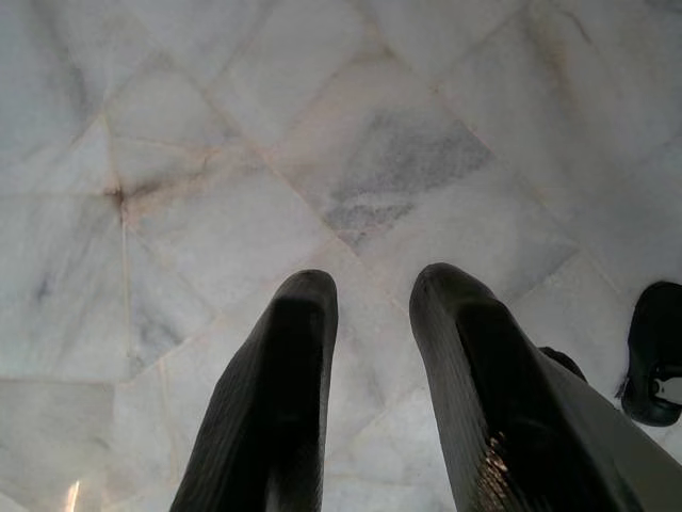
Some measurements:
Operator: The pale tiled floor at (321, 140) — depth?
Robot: roughly 0.667 meters
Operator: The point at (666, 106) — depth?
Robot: roughly 0.598 meters
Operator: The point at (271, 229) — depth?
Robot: roughly 0.684 meters
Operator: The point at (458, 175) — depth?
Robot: roughly 0.640 meters
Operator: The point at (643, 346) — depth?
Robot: roughly 0.608 meters
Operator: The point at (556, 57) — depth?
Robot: roughly 0.618 meters
